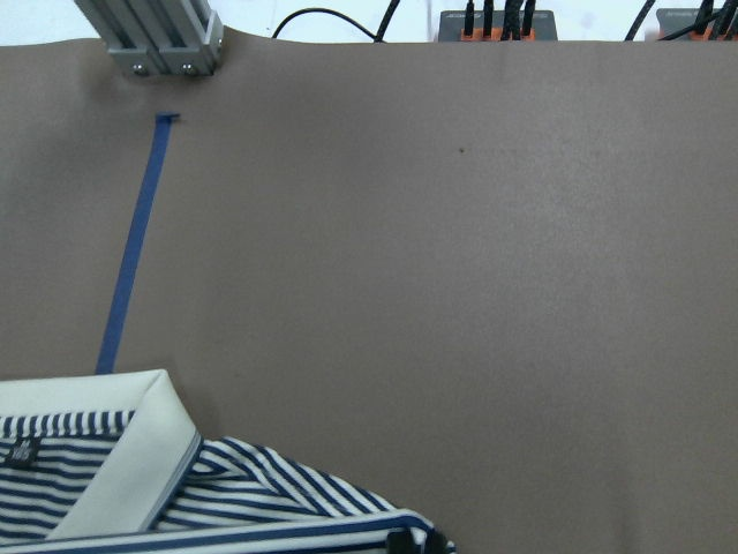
Taking depth into account, the surface at (564,240) and the surface at (624,306) are 46 millimeters apart.
Looking through the camera, the surface at (564,240) is about 290 millimeters away.
Comparing how far the surface at (329,380) and the surface at (409,140) are from the camera, the farther is the surface at (409,140).
The surface at (336,291) has a depth from the camera of 289 millimeters.
Of the surface at (616,278) and the surface at (310,139), the lower depth value goes to the surface at (616,278).
Measured point to point, the surface at (336,291) and the surface at (616,278) are 148 millimeters apart.
Measured from the camera, the surface at (624,306) is 275 millimeters away.
